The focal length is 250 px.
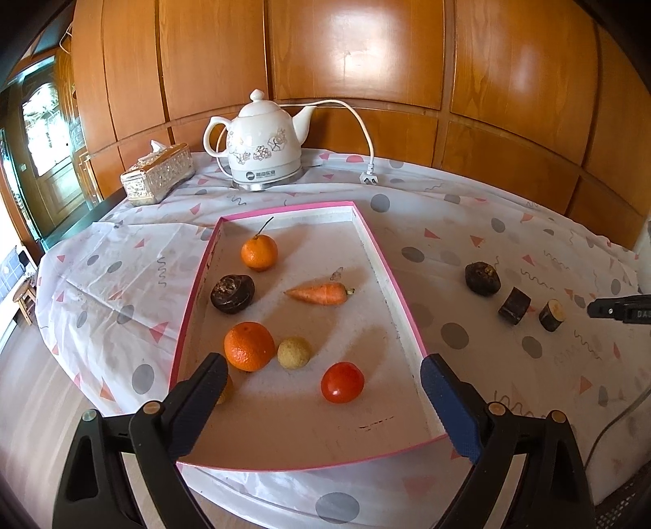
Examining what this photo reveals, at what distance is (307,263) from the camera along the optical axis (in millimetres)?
281

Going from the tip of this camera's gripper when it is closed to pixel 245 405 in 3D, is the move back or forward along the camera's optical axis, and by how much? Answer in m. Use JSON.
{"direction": "forward", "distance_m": 0.037}

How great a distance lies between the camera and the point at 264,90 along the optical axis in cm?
44.7

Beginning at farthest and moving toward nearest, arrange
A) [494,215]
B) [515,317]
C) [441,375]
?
[494,215] → [515,317] → [441,375]

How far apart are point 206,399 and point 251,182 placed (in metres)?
0.440

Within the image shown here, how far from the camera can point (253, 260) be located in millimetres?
258

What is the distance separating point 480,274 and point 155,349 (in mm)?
355

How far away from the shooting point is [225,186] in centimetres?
47.2

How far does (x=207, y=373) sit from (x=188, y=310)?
0.135m

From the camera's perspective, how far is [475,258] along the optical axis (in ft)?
0.982

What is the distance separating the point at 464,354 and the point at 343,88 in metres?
0.524

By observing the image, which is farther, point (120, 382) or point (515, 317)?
point (515, 317)

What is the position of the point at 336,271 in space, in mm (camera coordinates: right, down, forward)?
(14, -13, 271)

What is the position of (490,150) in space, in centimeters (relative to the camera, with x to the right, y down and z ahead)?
(35.6, -28.4, 39.2)

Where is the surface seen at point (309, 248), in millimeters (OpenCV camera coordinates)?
(-17, -42, 301)

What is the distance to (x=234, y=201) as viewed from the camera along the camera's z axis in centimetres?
40.2

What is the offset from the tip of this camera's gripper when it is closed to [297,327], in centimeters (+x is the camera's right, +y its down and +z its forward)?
(-2.3, 0.4, 9.0)

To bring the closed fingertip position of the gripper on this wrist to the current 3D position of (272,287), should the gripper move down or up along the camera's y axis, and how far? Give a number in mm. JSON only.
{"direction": "up", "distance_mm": 30}

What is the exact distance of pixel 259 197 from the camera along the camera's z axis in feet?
1.307

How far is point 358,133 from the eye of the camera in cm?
47.1

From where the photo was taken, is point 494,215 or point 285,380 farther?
point 494,215

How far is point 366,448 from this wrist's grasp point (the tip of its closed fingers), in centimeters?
8.5

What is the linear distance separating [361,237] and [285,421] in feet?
0.741

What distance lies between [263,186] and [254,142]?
0.301 feet

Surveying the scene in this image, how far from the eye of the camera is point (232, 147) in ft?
1.304

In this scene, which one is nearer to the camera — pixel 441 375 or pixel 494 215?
pixel 441 375

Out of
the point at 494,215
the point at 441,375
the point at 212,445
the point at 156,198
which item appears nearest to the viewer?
the point at 441,375
